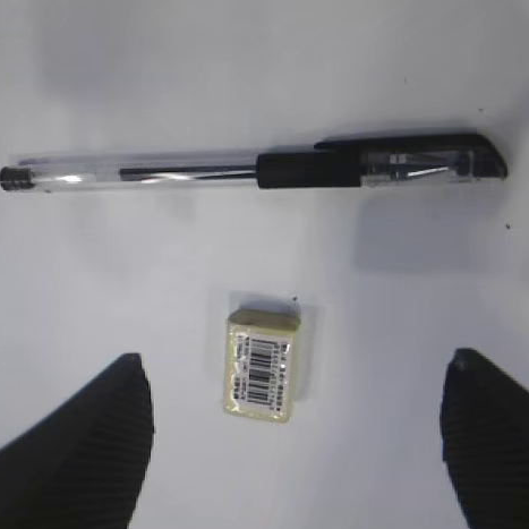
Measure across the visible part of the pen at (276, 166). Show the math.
Physical size ~ 14.9 cm
Edge pixels: (0, 180), (500, 156)
Apparent size = sqrt((500 - 0)**2 + (180 - 156)**2) = 501 px
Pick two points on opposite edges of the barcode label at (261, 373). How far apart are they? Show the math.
Physical size ~ 1.6 cm
Edge pixels: (236, 371), (288, 376)
Apparent size = sqrt((288 - 236)**2 + (376 - 371)**2) = 52 px
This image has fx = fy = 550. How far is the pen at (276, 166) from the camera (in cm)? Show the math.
Distance from the camera = focal length * physical size / apparent size = 550 * 14.9 / 501 = 16.4 cm
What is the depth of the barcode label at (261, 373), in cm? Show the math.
Distance from the camera = focal length * physical size / apparent size = 550 * 1.6 / 52 = 16.9 cm
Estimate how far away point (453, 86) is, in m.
0.152
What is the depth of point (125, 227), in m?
0.180
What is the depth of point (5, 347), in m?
0.202
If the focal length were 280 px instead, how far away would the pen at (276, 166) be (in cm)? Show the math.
Distance from the camera = focal length * physical size / apparent size = 280 * 14.9 / 501 = 8.3 cm
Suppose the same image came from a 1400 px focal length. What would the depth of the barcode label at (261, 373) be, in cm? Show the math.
Distance from the camera = focal length * physical size / apparent size = 1400 * 1.6 / 52 = 43.1 cm
